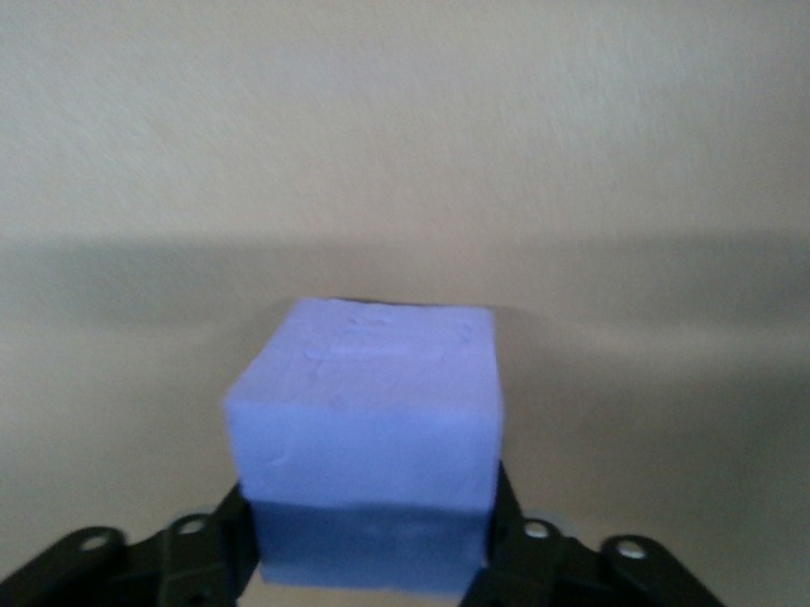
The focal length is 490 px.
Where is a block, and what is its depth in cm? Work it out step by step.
Location: (363, 416)
Edge pixels: (230, 438), (499, 452)
Span in pixels = sqrt((499 - 230)^2 + (452 - 438)^2) = 269 px
True span: about 6.4 cm
Depth = focal length * true span / span in pixels = 490 * 6.4 / 269 = 11.7 cm
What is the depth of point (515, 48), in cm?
14.9
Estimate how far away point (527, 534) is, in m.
0.111
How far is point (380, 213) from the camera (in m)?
0.161
